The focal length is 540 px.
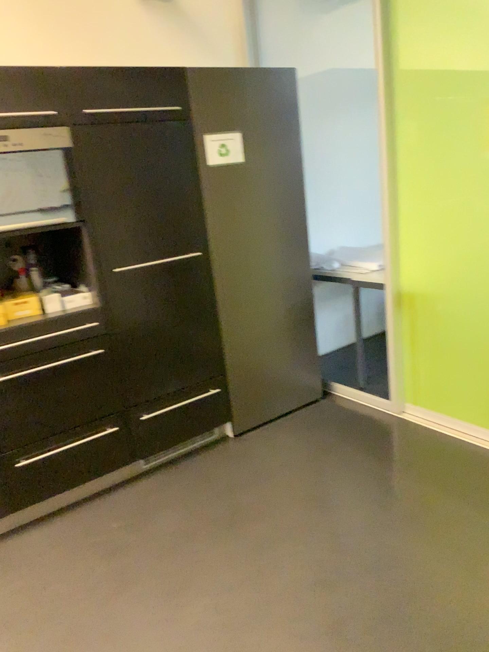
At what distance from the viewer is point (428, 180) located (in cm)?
254

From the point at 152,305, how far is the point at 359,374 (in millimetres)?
1684

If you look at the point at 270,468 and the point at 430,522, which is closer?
the point at 430,522

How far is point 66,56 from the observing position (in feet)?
8.97

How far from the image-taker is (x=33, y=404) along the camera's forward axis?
7.57 feet

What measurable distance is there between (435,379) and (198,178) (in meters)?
1.57

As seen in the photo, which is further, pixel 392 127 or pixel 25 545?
pixel 392 127

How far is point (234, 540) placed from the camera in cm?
213

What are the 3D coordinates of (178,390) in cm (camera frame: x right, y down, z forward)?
(-33, 36, 275)

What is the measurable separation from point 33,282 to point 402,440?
6.51 ft

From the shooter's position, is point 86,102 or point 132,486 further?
point 132,486

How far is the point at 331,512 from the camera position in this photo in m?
2.24

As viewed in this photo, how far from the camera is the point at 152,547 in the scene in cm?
214

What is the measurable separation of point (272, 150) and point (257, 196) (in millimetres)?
267

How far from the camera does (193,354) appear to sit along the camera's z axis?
9.10 feet

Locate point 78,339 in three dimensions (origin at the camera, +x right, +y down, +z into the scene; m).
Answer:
(-0.72, 0.09, 2.39)

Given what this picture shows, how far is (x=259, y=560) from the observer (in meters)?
2.00

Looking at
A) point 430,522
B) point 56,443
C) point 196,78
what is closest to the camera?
point 430,522

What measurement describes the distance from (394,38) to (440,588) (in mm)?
2286

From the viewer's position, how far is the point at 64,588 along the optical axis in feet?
6.49

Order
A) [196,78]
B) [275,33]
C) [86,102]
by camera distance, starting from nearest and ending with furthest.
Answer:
[86,102], [196,78], [275,33]

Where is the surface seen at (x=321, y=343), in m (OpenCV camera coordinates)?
(0.58, 0.19, 4.08)

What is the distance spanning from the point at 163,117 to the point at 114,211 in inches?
19.2
